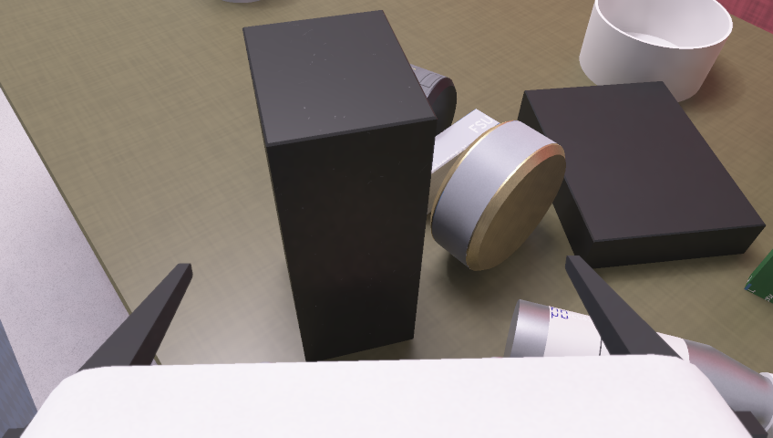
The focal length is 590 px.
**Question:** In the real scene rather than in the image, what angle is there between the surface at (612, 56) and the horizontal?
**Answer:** 89 deg

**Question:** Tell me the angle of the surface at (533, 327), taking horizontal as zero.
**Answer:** 7 deg

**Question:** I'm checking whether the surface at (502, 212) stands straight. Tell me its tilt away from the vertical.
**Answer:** 1 deg

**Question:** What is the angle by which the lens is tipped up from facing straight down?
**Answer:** 41 deg

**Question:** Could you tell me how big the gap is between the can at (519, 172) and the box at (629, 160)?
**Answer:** 1.1 cm

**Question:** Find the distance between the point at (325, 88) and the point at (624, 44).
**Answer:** 31.3 cm

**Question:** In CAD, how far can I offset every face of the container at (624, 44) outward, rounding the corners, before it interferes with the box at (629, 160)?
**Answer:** 0.8 cm

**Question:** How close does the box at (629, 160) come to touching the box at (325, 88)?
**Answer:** 11.2 cm

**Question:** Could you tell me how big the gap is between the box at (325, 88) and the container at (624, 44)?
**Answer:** 23.8 cm

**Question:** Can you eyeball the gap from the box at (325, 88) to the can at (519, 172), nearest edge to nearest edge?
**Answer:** 2.1 cm

